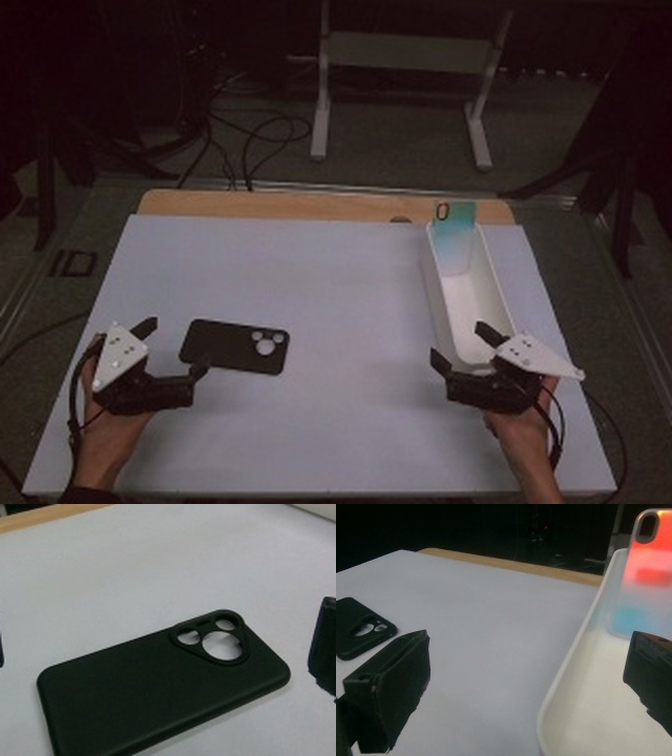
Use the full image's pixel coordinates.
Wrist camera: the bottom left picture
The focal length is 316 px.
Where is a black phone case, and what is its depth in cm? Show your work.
Position in the image: (161, 685)
Opposite edges: (48, 726), (273, 651)
Size in pixels = √((273 − 48)² + (726 − 651)²) = 237 px
Actual size ≈ 16.2 cm
Depth = focal length × actual size ÷ size in pixels = 316 × 16.2 ÷ 237 = 21.6 cm
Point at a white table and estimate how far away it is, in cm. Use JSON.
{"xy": [123, 574], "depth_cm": 32.4}
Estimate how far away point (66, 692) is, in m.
0.203
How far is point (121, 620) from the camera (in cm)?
27.0
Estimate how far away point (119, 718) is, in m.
0.189
